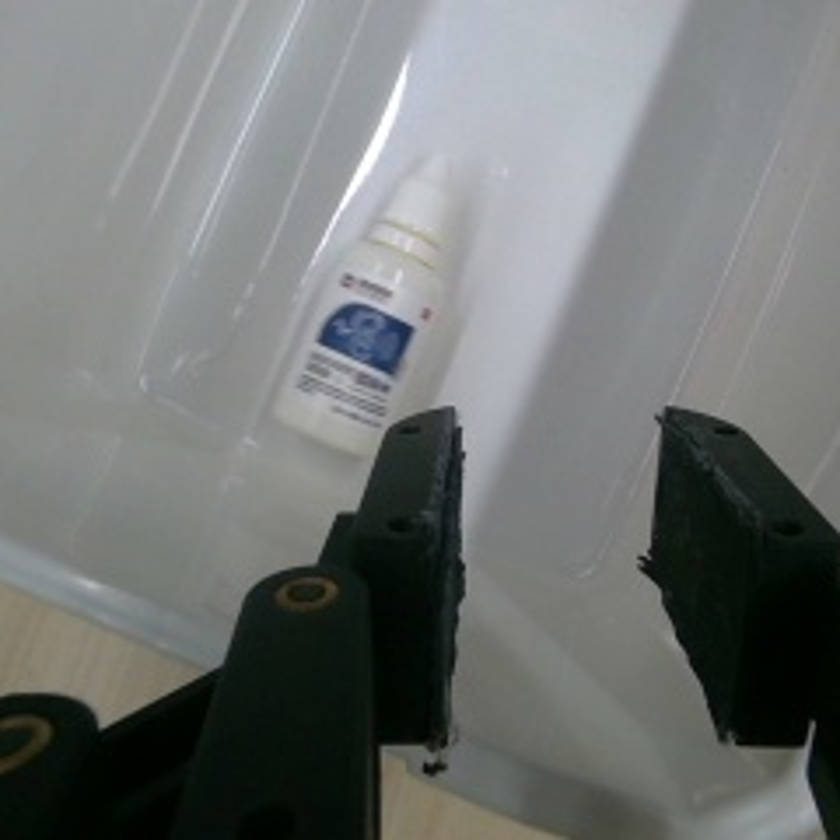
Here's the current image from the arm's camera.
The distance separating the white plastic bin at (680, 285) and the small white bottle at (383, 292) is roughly 9 centimeters.
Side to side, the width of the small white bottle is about 3 centimeters.
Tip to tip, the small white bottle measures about 9 centimeters.
